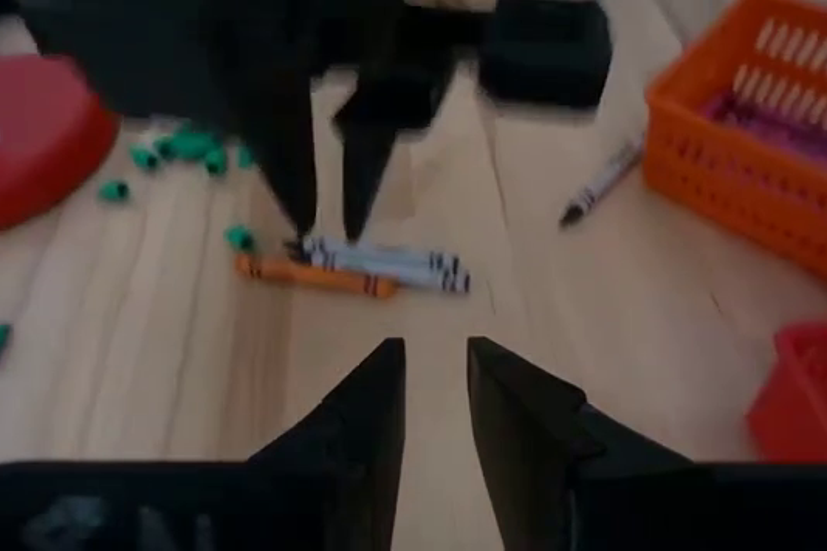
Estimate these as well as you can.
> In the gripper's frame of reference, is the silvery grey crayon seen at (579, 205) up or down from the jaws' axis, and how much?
Up 0.2 centimetres.
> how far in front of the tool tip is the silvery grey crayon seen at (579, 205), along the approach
About 15.9 centimetres.
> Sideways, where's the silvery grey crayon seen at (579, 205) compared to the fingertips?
Right 8.2 centimetres.
